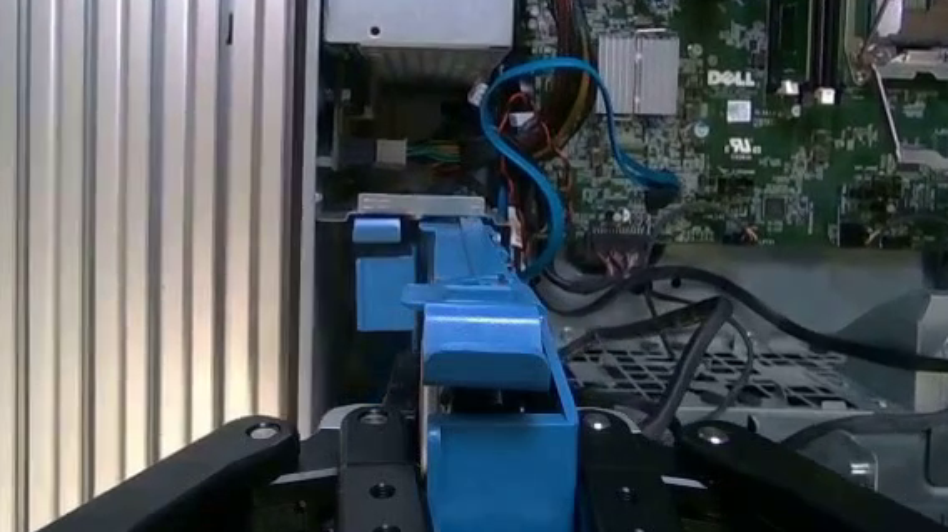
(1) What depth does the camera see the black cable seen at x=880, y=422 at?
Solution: Around 0.255 m
